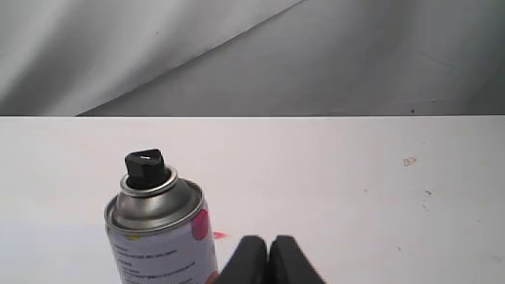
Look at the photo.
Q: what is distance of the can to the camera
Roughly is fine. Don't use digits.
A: ten inches
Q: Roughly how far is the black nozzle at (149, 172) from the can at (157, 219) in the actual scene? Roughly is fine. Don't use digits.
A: one inch
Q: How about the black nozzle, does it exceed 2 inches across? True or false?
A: false
